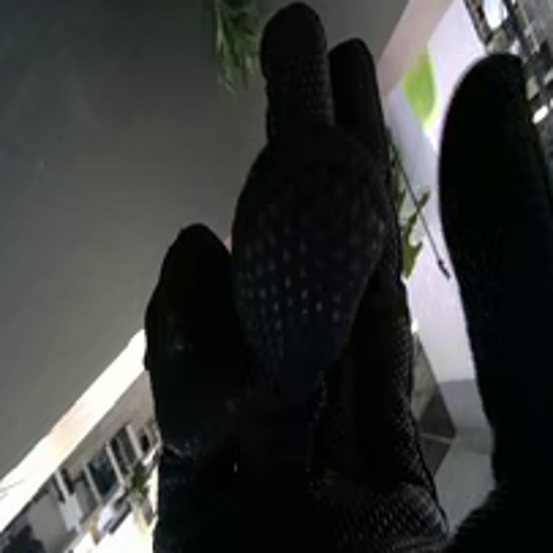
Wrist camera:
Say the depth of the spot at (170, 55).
132mm.
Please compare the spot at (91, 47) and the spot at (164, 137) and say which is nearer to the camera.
The spot at (91, 47).
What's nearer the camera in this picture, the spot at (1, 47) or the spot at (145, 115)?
The spot at (1, 47).
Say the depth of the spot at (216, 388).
75mm.
